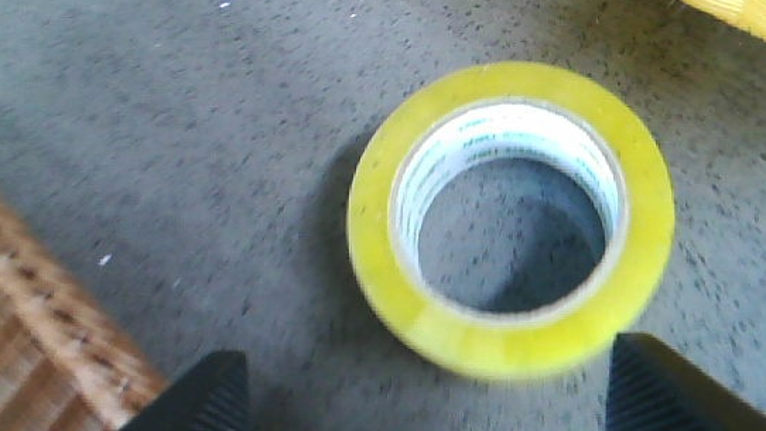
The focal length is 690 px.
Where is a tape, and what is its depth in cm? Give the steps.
Location: (512, 109)
Edge pixels: (348, 220), (673, 220)
Apparent size = 673 - 348 = 325 px
Actual size ≈ 11.3 cm
Depth = focal length * actual size / apparent size = 690 * 11.3 / 325 = 24.0 cm
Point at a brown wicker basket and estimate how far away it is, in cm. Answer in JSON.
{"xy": [72, 378], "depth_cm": 22.3}
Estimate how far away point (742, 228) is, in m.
0.268
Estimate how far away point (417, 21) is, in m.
0.329
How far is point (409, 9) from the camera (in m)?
0.333
